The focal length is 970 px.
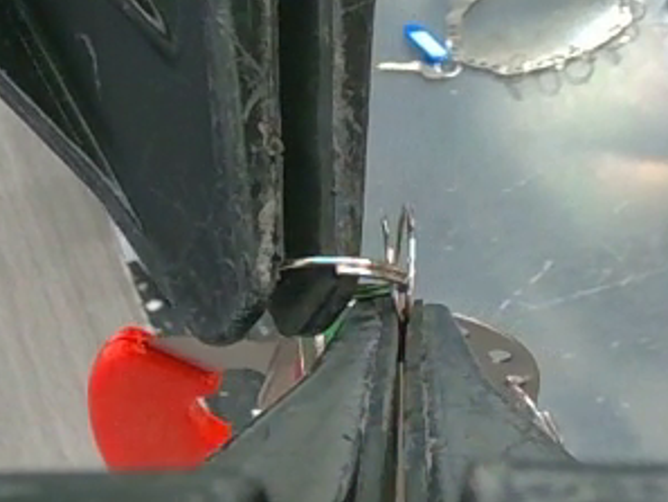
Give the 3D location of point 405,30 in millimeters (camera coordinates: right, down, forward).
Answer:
(59, -177, 769)

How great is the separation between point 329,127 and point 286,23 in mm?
15

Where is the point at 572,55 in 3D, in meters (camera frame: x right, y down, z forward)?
(0.191, -0.157, 0.758)

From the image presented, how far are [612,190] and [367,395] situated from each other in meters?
0.61

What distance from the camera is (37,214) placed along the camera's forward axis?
0.67 metres

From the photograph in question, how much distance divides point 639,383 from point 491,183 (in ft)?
0.58

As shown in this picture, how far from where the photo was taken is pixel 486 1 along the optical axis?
799 mm

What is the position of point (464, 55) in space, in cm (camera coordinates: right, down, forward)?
(10.4, -15.5, 75.7)

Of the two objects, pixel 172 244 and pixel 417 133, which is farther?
pixel 417 133

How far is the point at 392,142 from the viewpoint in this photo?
70.0 centimetres

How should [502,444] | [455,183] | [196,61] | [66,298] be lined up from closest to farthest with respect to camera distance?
[502,444]
[196,61]
[66,298]
[455,183]

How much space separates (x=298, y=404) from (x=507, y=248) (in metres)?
0.56

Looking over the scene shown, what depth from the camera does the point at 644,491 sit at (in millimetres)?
34

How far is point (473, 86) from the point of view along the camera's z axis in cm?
73.8

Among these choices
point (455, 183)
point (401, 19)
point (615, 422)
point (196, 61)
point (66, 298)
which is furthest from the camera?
point (401, 19)

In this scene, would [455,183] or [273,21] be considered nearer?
[273,21]

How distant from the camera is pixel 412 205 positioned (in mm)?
666

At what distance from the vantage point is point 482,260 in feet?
2.10

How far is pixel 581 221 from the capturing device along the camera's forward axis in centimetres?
65.8

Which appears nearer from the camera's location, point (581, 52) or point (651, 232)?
point (651, 232)

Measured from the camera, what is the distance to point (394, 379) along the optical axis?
0.11 m

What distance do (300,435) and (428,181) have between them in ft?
1.95

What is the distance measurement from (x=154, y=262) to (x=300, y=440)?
4.2 centimetres
